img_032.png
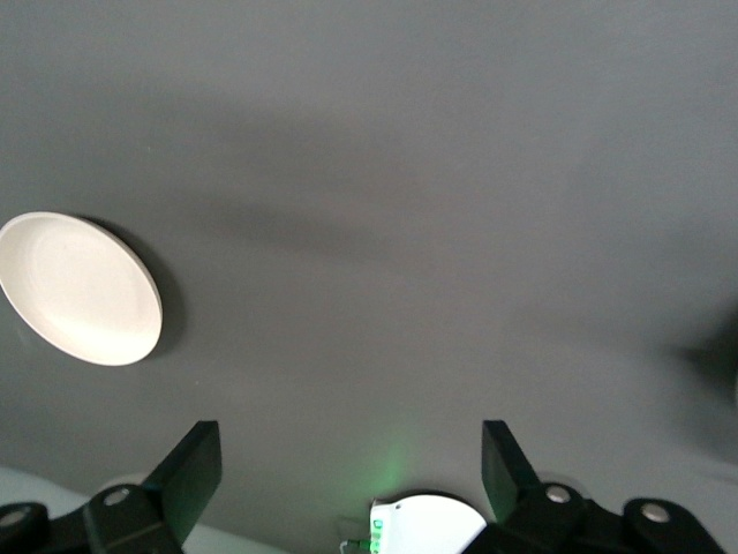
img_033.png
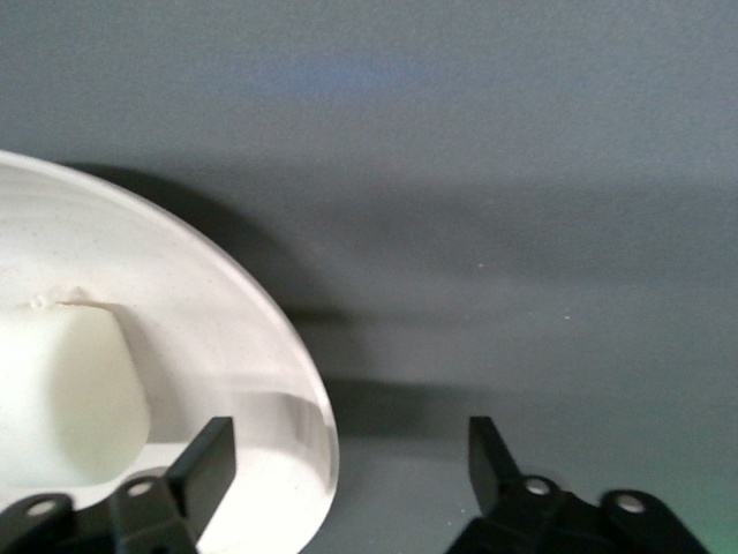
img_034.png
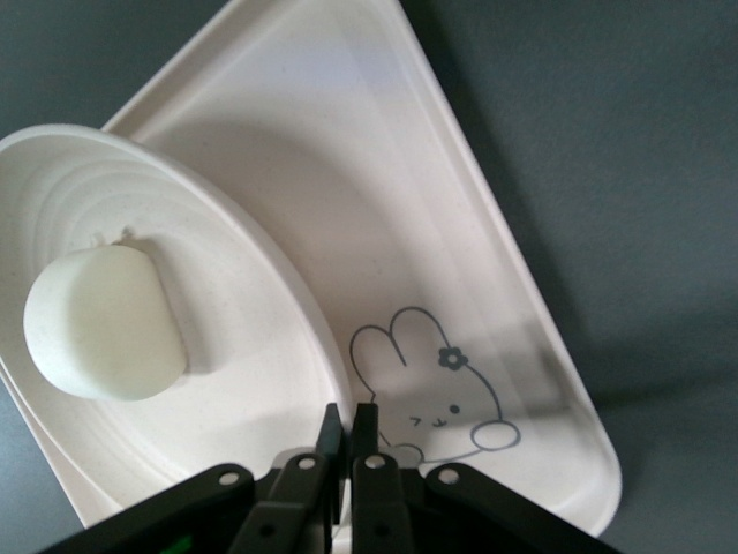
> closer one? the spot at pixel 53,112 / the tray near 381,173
tray near 381,173
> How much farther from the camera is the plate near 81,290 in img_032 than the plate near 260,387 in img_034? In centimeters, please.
35.4
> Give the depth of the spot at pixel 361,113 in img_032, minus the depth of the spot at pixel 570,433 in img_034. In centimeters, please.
22.8
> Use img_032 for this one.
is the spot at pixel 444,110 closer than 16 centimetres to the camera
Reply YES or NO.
NO
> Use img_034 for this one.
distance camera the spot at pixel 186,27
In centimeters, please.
17.2
